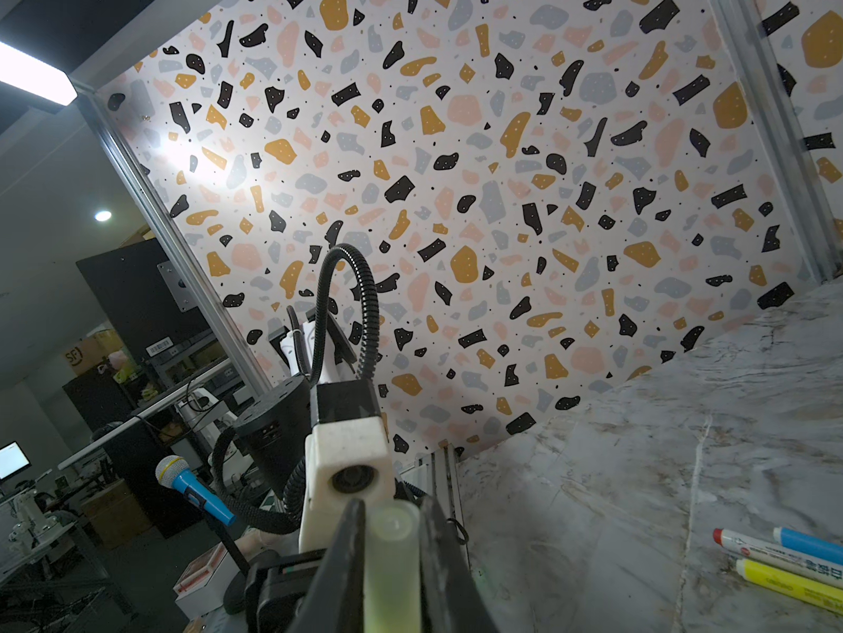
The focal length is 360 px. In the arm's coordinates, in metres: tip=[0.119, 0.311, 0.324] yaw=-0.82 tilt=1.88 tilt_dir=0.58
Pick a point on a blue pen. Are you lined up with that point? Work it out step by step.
Blue pen: pixel (792, 539)
Spot straight below the gripper: (388, 516)
Error right in the picture ~ 0.236 m
Error up in the picture ~ 0.186 m, after correcting for the viewing angle (in raw pixels, the point is below the landing spot)
Picture right, in the arm's axes = (cos(yaw), sin(yaw)) = (cos(-0.82), sin(-0.82)) = (0.682, -0.731)
Picture up, in the arm's axes = (-sin(yaw), cos(yaw)) = (0.731, 0.682)
Move = error right * picture right + error up * picture up = 0.236 * (0.682, -0.731) + 0.186 * (0.731, 0.682) = (0.297, -0.046) m
Target = tip + move = (0.119, 0.311) + (0.297, -0.046) = (0.416, 0.265) m
Distance to move = sqrt(0.297**2 + (-0.046)**2) = 0.301 m
Lined up (within 0.02 m)? 0.301 >= 0.02, so no
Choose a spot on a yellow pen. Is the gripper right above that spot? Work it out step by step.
Yellow pen: pixel (750, 568)
Spot straight below the gripper: (388, 516)
Error right in the picture ~ 0.192 m
Error up in the picture ~ 0.181 m, after correcting for the viewing angle (in raw pixels, the point is below the landing spot)
Picture right, in the arm's axes = (cos(yaw), sin(yaw)) = (cos(-0.82), sin(-0.82)) = (0.682, -0.731)
Picture up, in the arm's axes = (-sin(yaw), cos(yaw)) = (0.731, 0.682)
Move = error right * picture right + error up * picture up = 0.192 * (0.682, -0.731) + 0.181 * (0.731, 0.682) = (0.263, -0.017) m
Target = tip + move = (0.119, 0.311) + (0.263, -0.017) = (0.382, 0.294) m
Distance to move = sqrt(0.263**2 + (-0.017)**2) = 0.264 m
Lined up (within 0.02 m)? 0.264 >= 0.02, so no
